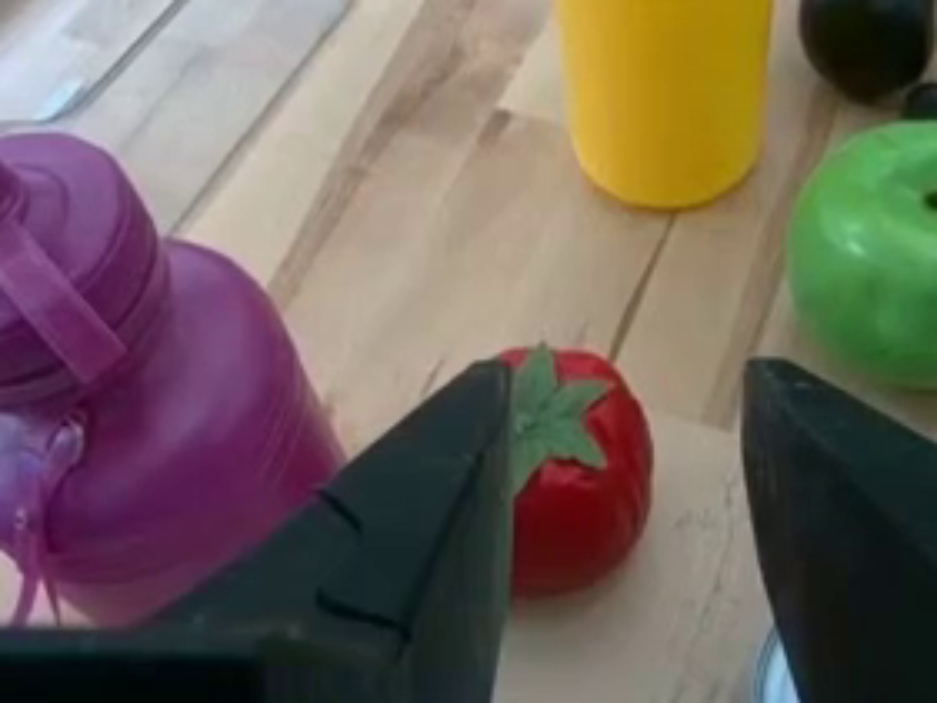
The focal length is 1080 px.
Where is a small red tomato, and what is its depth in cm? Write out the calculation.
Location: (581, 438)
Endpoints: (574, 352), (584, 585)
Apparent span = √((584 - 574)² + (585 - 352)²) = 233 px
Actual span ≈ 6.1 cm
Distance = focal length × actual span / apparent span = 1080 × 6.1 / 233 = 28.3 cm
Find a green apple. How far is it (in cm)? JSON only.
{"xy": [931, 221], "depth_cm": 30.2}
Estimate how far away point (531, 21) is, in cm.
48.0
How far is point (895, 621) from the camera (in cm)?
7.3
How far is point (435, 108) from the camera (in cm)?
45.1
